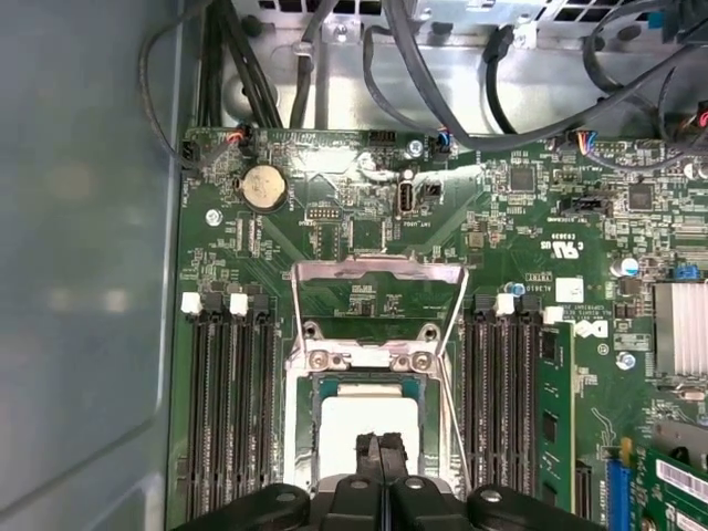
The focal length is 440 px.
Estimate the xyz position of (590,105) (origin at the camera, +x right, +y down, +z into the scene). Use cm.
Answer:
(12.5, -8.6, 22.7)

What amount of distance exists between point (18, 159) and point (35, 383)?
58 millimetres

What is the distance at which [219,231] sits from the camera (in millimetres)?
205

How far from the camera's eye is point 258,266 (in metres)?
0.205

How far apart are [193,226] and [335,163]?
0.241ft

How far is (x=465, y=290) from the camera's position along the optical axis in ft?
0.674

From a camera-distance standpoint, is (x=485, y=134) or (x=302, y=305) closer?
(x=302, y=305)

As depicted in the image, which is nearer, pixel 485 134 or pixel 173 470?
pixel 173 470

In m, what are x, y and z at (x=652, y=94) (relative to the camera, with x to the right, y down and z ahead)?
(0.145, -0.085, 0.210)

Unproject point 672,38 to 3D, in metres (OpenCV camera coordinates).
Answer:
(0.124, -0.089, 0.168)

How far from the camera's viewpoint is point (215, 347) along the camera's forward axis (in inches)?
7.78

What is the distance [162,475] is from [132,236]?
0.109m

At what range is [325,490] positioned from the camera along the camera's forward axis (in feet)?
0.348

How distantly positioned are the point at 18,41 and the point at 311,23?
144 mm

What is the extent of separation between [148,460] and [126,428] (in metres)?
0.027

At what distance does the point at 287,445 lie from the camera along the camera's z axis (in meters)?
0.197

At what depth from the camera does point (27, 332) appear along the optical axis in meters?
0.112

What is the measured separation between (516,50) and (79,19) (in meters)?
0.199

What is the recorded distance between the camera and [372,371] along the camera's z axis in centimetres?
19.8

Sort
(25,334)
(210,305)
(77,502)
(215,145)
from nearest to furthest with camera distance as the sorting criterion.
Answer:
1. (25,334)
2. (77,502)
3. (210,305)
4. (215,145)

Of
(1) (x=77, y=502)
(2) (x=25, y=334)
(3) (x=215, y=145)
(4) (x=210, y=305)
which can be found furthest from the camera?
(3) (x=215, y=145)

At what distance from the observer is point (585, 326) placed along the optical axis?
20.5 cm

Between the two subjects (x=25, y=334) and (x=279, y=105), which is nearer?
(x=25, y=334)
